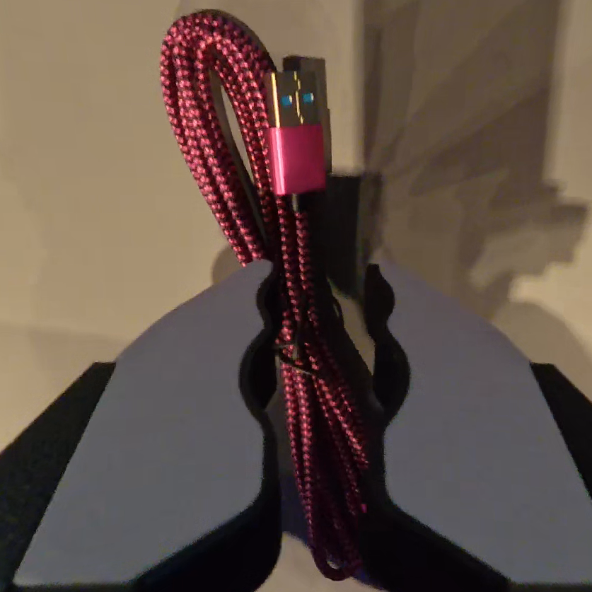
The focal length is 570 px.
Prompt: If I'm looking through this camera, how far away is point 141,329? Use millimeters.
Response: About 183 mm.

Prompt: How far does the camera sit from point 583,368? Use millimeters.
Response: About 160 mm.

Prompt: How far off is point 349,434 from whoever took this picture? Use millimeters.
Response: About 166 mm.

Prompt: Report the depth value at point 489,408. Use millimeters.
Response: About 83 mm.

